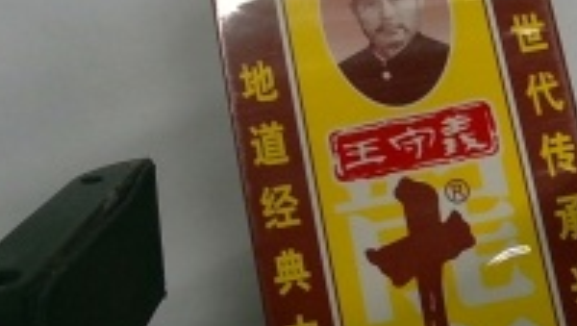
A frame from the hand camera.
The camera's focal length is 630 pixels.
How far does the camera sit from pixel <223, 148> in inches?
5.3

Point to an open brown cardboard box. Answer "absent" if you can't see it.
absent

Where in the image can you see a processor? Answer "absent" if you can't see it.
absent

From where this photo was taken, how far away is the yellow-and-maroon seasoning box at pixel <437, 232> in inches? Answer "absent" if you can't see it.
4.1

